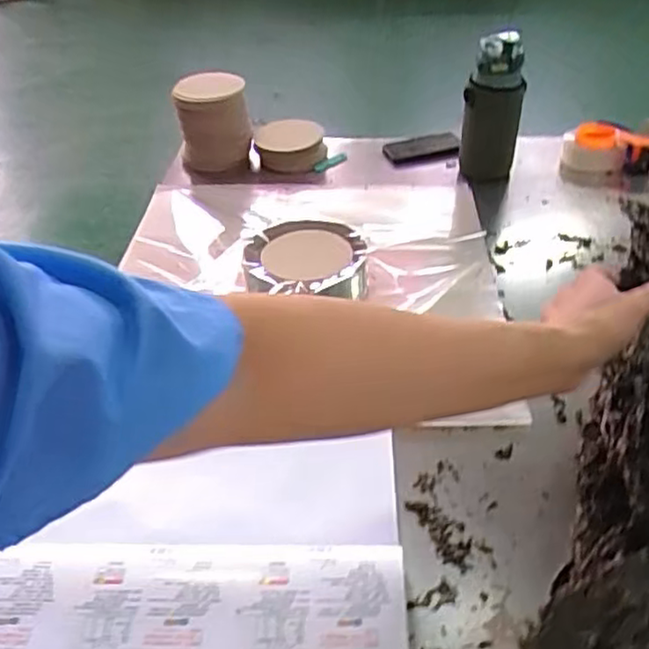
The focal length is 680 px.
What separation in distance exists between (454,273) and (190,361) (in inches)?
37.29

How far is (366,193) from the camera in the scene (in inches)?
53.89

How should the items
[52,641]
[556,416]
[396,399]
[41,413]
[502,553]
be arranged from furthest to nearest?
[556,416] → [502,553] → [52,641] → [396,399] → [41,413]

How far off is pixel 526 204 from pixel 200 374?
1182mm

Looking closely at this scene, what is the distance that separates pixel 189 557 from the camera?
689 mm

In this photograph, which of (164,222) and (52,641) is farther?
(164,222)

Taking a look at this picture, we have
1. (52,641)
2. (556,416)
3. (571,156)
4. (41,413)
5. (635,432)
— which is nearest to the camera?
(41,413)

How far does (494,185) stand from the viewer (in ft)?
4.705

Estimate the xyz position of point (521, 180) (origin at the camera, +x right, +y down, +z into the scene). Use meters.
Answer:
(0.406, -0.297, 1.403)

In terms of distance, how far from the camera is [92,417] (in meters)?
0.236

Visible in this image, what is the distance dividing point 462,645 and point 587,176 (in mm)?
1096

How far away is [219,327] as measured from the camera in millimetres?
304

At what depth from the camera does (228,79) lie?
1369 mm

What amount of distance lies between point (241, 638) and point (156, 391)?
1.455 feet

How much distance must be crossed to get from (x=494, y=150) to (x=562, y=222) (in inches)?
9.43

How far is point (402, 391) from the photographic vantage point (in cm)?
39.5

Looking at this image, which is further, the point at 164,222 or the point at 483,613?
the point at 164,222

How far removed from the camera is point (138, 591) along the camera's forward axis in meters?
0.657

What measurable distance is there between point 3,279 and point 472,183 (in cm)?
130.3

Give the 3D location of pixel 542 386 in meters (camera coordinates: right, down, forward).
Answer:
(0.139, 0.040, 0.434)

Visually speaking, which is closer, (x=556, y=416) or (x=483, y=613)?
(x=483, y=613)

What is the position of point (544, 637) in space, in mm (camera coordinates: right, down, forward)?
(123, 174, 378)

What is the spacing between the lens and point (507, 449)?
0.849m
